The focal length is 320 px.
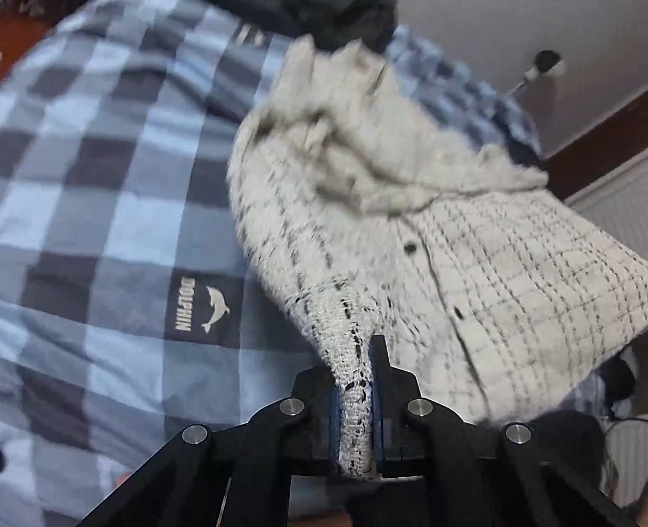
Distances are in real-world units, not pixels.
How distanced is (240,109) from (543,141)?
3160 millimetres

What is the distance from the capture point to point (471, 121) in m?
0.812

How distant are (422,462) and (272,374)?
0.261 m

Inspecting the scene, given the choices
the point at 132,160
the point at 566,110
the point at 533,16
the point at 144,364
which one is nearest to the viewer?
the point at 144,364

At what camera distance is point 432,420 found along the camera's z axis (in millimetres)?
68

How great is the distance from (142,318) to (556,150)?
3497 mm

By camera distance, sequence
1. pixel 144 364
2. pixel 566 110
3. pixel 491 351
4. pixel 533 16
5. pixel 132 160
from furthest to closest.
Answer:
pixel 566 110
pixel 533 16
pixel 132 160
pixel 144 364
pixel 491 351

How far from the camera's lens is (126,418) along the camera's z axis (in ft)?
0.721

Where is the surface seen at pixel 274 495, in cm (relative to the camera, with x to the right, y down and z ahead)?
(-1.1, 4.5, 5.0)

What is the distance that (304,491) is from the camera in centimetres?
26.1

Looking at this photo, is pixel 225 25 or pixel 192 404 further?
pixel 225 25

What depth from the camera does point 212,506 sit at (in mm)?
55

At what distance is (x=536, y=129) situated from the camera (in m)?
2.300

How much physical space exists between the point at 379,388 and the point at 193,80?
0.473m

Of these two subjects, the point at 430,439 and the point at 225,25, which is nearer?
the point at 430,439

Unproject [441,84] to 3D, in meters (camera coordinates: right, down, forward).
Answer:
(0.357, -0.565, 0.839)

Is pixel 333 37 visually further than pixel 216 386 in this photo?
Yes

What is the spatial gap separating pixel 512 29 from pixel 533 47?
0.812 ft

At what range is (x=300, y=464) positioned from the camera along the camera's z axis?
0.065 meters

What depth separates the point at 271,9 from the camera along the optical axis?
0.497 meters

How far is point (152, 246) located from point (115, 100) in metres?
0.230

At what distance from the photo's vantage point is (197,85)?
38.5 centimetres

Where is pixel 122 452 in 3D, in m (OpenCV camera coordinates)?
(-0.183, 0.165, 0.204)
